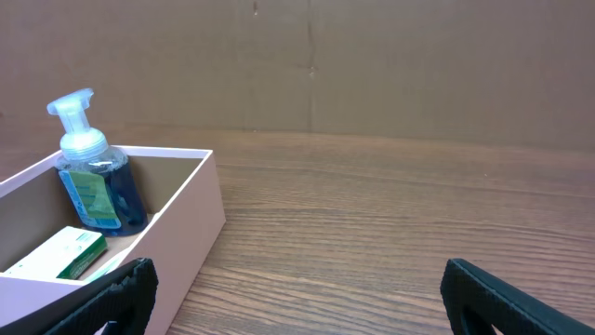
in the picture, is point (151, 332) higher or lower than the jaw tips Lower
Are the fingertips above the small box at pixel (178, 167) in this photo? No
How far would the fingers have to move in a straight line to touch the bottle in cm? 32.2 cm
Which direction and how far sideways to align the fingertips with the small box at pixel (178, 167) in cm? Left 14.0 cm
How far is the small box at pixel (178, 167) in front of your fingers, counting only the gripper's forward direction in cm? 25.4 cm
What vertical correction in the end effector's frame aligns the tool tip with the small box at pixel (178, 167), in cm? Down 8.0 cm
